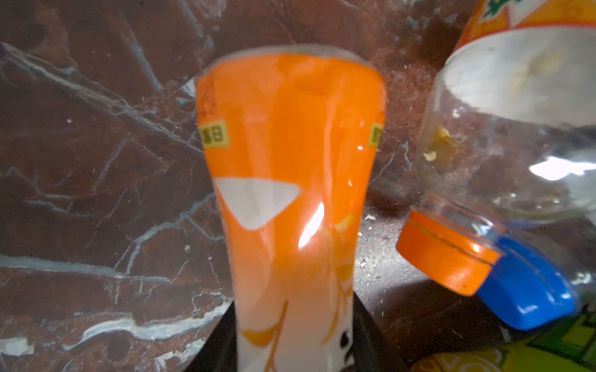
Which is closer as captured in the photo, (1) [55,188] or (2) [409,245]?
(2) [409,245]

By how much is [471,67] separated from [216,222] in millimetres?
120

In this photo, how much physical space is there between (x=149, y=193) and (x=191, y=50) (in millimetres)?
71

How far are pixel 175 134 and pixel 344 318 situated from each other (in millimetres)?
107

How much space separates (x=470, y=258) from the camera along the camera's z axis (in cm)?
7.0

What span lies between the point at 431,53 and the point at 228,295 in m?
0.159

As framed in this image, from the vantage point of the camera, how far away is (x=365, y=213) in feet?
0.370

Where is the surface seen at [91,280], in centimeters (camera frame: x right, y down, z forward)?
(-11.6, 5.0, 11.8)

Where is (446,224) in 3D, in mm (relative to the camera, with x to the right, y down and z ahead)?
(53, 13, 74)

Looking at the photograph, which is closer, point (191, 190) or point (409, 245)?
point (409, 245)

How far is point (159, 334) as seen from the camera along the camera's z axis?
0.403ft

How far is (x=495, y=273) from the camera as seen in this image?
0.268 ft

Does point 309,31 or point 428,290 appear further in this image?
point 428,290

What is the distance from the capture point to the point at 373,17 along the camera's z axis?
3.89 inches

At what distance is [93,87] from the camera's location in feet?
0.337

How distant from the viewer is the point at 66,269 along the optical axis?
11.7cm

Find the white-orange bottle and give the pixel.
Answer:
(290, 180)

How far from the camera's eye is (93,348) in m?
0.124
